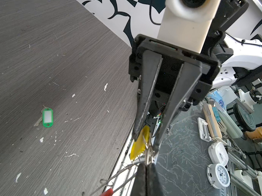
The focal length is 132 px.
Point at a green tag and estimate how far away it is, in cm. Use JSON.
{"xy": [47, 118], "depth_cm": 34.0}
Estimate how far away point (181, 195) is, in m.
0.45
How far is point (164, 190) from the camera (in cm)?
42.2
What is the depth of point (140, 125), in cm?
10.8
